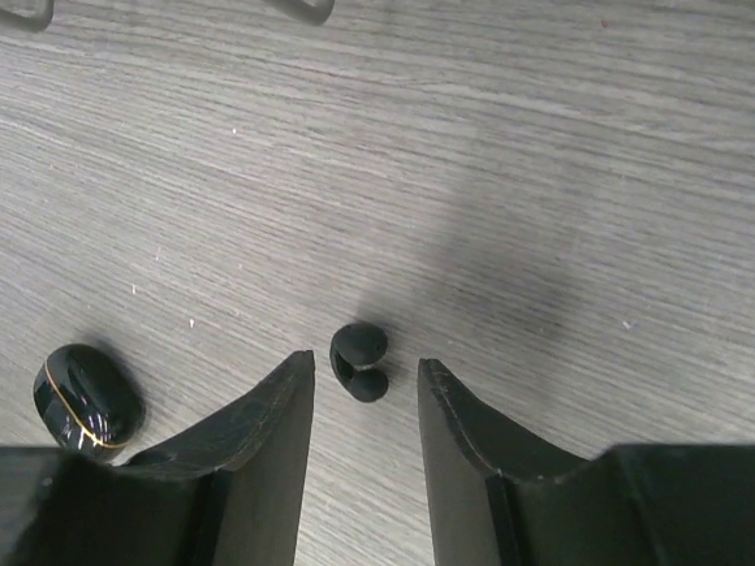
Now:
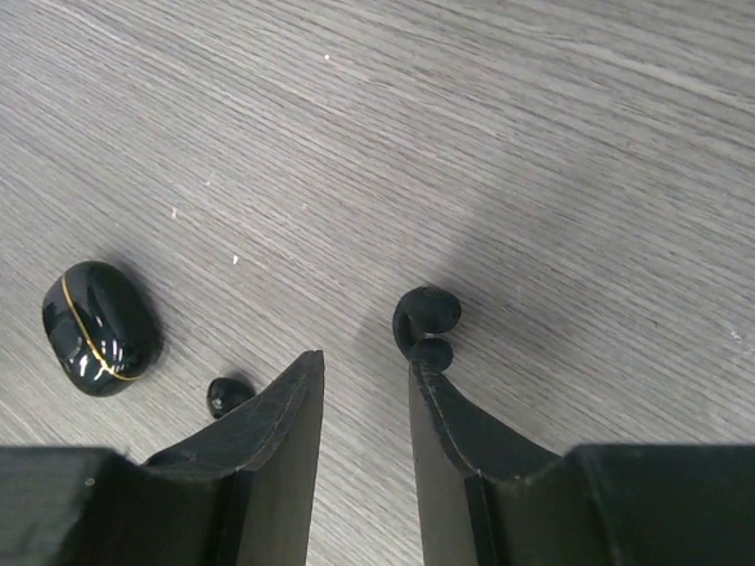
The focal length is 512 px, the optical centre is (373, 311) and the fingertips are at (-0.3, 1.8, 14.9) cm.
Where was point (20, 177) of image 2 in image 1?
[1, 277]
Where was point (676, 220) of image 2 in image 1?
[554, 228]
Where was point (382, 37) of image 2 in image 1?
[276, 106]
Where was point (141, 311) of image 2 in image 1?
[121, 382]
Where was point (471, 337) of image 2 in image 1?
[402, 362]
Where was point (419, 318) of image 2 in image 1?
[350, 353]
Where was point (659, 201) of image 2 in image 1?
[536, 213]
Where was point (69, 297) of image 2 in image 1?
[53, 380]
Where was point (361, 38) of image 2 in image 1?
[259, 110]
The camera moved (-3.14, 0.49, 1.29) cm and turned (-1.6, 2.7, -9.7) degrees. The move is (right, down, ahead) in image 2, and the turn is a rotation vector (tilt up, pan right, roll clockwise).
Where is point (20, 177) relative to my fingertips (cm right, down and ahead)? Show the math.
In image 1: (1, 277)
Lens distortion: small
With the camera's turn undone = (1, 277) rotated by (1.6, -2.7, 9.7) degrees = (-26, 194)
Parallax in x = -26 − 20 = -46 px
Pixels from centre = -26 − 373 = -399 px
Depth = (focal length × move right − pixels from centre × move ahead) ÷ parallax = (512 × (-3.14) − (-399) × 1.29) ÷ (-46) = (-1607.68 − (-514.71)) ÷ (-46) = -1092.97 ÷ (-46) = 23.8 cm
Right of the camera ≈ -16.6 cm
Down from the camera ≈ -6.4 cm
Offset = (right, down, depth) − fingertips = (-16.6, -6.4, 23.8) − (-0.3, 1.8, 14.9) = (-16.3, -8.2, 8.9) cm
Is that point where the fingertips would close? no
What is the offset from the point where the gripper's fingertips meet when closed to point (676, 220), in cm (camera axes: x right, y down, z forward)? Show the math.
In image 1: (554, 228)
Lens distortion: small
With the camera's turn undone = (554, 228) rotated by (1.6, -2.7, 9.7) degrees = (540, 244)
Parallax in x = 540 − 676 = -136 px
Pixels from centre = 540 − 373 = 167 px
Depth = (focal length × move right − pixels from centre × move ahead) ÷ parallax = (512 × (-3.14) − 167 × 1.29) ÷ (-136) = (-1607.68 − 215.43) ÷ (-136) = -1823.11 ÷ (-136) = 13.4 cm
Right of the camera = (x − centre x) × depth ÷ focal length = (676 − 373) × 13.4 ÷ 512 = 7.9 cm
Down from the camera = (y − centre y) × depth ÷ focal length = (220 − 311) × 13.4 ÷ 512 = -2.4 cm
Offset = (right, down, depth) − fingertips = (7.9, -2.4, 13.4) − (-0.3, 1.8, 14.9) = (8.2, -4.2, -1.5) cm
Is that point where the fingertips would close? no
